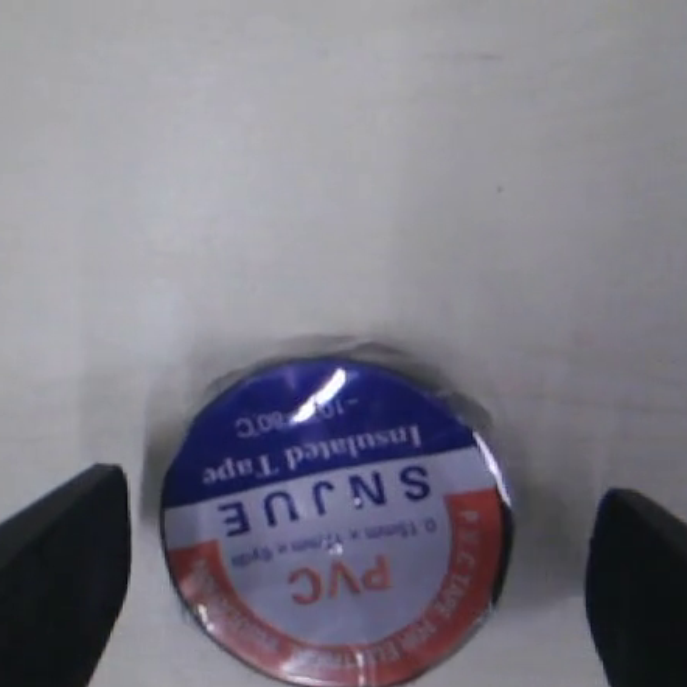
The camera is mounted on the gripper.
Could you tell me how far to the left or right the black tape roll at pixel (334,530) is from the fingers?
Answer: Left by 3 millimeters.
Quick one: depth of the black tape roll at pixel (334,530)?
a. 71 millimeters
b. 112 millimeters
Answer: b
